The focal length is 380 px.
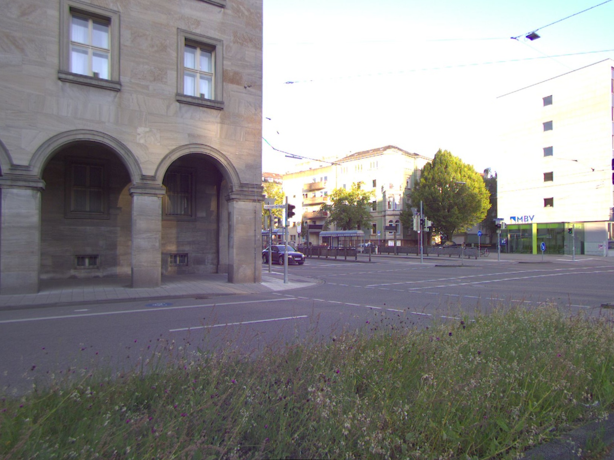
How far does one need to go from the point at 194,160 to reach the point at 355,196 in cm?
4910

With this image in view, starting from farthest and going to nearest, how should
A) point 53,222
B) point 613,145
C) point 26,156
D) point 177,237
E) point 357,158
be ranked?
point 357,158 > point 613,145 > point 177,237 > point 53,222 > point 26,156

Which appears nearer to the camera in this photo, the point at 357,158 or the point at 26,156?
the point at 26,156

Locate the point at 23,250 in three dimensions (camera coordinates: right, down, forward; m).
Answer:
(-8.57, 0.61, 11.23)

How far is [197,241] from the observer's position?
17.4 metres

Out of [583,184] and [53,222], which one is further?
[583,184]

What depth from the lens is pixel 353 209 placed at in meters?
60.6

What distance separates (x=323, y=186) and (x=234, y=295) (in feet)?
208

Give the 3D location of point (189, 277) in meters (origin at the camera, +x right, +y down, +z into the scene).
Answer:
(-4.75, 1.86, 15.18)

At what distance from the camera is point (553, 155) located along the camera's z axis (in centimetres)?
5082

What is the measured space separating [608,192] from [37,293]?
56.7m

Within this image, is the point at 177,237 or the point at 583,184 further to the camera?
the point at 583,184

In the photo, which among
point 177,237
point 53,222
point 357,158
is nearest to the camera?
point 53,222

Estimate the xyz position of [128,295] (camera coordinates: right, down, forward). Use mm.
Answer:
(-5316, 1869, 11137)

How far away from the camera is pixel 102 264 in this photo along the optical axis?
15.4m

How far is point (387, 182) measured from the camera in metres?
72.0

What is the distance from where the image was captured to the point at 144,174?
42.6 ft

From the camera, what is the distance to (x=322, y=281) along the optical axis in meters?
15.9

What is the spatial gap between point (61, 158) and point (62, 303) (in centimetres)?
719

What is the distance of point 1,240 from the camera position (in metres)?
11.0

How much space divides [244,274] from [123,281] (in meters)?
4.39

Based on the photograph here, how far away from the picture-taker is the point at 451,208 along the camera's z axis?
54504 mm

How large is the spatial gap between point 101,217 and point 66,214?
47.4 inches
